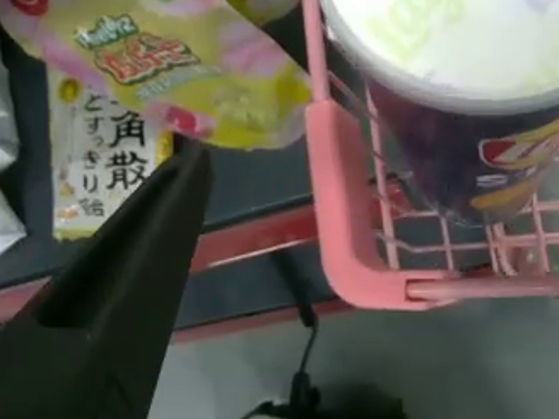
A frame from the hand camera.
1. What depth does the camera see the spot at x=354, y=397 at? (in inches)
37.3 inches
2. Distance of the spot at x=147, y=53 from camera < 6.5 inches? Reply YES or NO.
NO
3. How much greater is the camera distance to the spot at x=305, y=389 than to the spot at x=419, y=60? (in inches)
30.1 inches
